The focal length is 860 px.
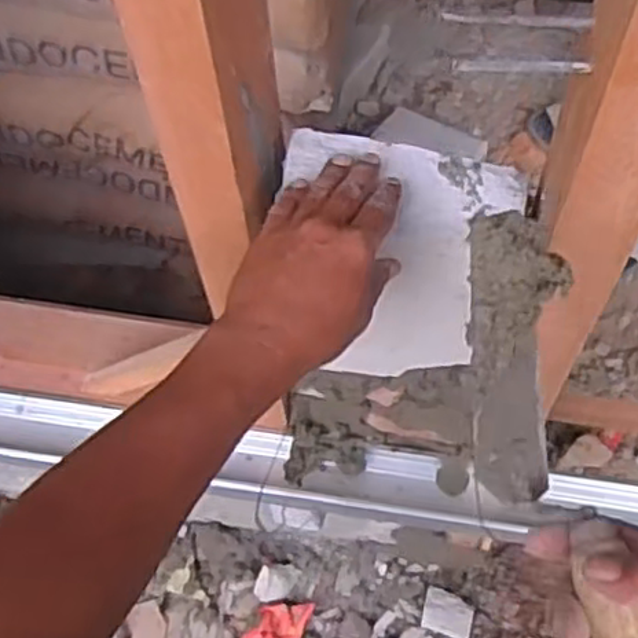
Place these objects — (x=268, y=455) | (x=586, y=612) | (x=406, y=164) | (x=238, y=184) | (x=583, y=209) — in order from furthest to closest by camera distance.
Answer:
(x=268, y=455) → (x=406, y=164) → (x=238, y=184) → (x=583, y=209) → (x=586, y=612)

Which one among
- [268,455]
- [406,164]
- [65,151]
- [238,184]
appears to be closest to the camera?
[238,184]

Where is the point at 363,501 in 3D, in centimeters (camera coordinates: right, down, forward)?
(4.8, 19.3, 91.0)

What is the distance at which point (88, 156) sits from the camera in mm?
1221

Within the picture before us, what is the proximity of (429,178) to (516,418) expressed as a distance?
0.221 meters

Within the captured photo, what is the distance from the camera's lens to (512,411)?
1.431ft

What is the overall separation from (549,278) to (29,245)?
1150mm

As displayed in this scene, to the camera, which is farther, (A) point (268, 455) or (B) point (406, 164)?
(A) point (268, 455)

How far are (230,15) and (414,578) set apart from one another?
1028 mm

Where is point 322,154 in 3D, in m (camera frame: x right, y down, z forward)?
(0.003, -0.113, 0.596)

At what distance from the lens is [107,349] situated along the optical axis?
36.83 inches

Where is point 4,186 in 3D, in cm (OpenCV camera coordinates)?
(-47.8, -20.2, 135.3)

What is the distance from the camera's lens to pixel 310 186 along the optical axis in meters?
0.565

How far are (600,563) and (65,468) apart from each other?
25.2 centimetres

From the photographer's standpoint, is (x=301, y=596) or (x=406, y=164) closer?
(x=406, y=164)

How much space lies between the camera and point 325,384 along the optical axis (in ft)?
2.679

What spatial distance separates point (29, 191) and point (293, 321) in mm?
1001

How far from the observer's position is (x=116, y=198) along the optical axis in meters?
1.355

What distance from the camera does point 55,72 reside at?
3.681 feet

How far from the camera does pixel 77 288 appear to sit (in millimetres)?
1467

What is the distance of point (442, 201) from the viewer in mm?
603

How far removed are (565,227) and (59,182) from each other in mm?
1013
